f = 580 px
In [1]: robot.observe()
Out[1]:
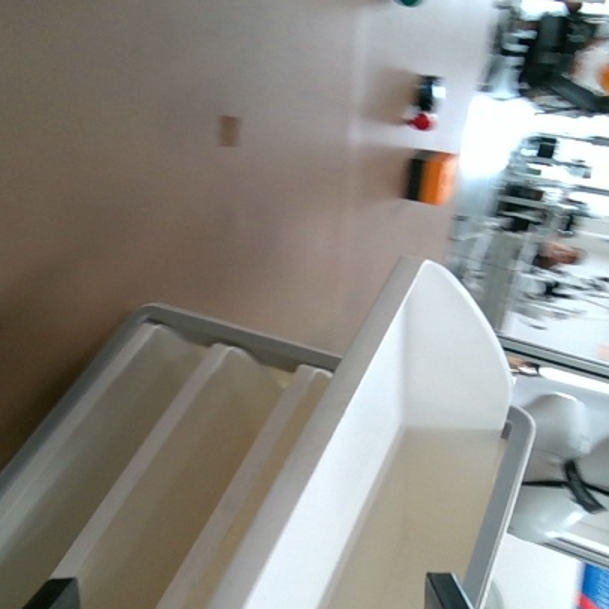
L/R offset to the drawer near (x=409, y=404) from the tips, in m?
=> Right: 0.076 meters
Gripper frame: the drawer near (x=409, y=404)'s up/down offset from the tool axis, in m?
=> Up: 0.026 meters
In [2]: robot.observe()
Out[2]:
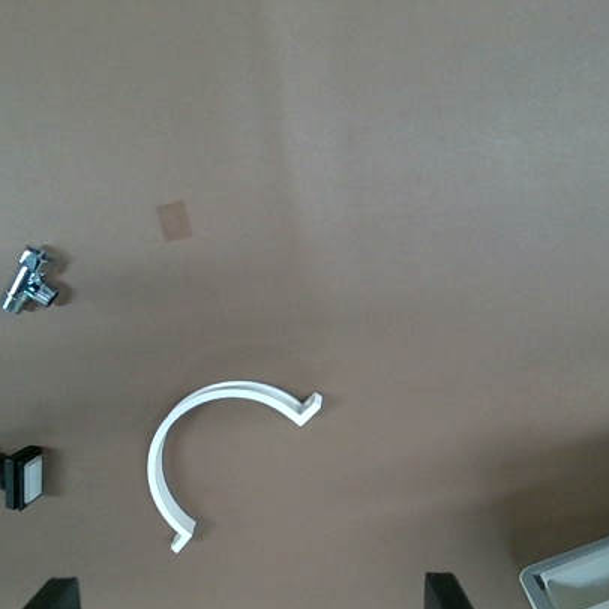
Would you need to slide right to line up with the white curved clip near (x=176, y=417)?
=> Nope
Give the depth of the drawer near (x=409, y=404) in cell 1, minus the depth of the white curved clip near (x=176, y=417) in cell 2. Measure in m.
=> -0.174 meters
